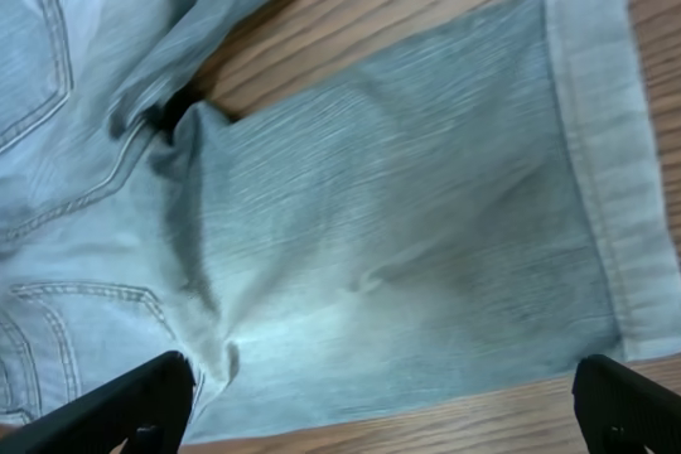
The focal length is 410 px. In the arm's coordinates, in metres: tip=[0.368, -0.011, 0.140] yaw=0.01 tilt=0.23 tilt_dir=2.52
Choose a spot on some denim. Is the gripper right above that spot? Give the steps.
Denim: pixel (387, 245)
Where the gripper would land: (433, 213)
Offset right in the picture ≈ -0.026 m
Offset up in the picture ≈ -0.022 m
Picture right, in the arm's axes = (cos(yaw), sin(yaw)) = (cos(0.01), sin(0.01)) = (1.000, 0.010)
Picture up, in the arm's axes = (-sin(yaw), cos(yaw)) = (-0.010, 1.000)
Move = offset right × picture right + offset up × picture up = -0.026 × (1.000, 0.010) + (-0.022) × (-0.010, 1.000) = (-0.026, -0.022) m
New position = tip + move = (0.368, -0.011) + (-0.026, -0.022) = (0.342, -0.033) m
Length of the move = √((-0.026)² + (-0.022)²) = 0.034 m
Lined up (within 0.02 m)? 0.034 ≥ 0.02, so no
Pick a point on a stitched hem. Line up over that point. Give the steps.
Stitched hem: pixel (592, 42)
Where the gripper would land: (433, 213)
Offset right in the picture ≈ 0.072 m
Offset up in the picture ≈ 0.089 m
Picture right, in the arm's axes = (cos(yaw), sin(yaw)) = (cos(0.01), sin(0.01)) = (1.000, 0.010)
Picture up, in the arm's axes = (-sin(yaw), cos(yaw)) = (-0.010, 1.000)
Move = offset right × picture right + offset up × picture up = 0.072 × (1.000, 0.010) + 0.089 × (-0.010, 1.000) = (0.071, 0.090) m
New position = tip + move = (0.368, -0.011) + (0.071, 0.090) = (0.439, 0.079) m
Length of the move = √(0.071² + 0.090²) = 0.115 m
Already lined up (within 0.02 m)? 0.115 ≥ 0.02, so no
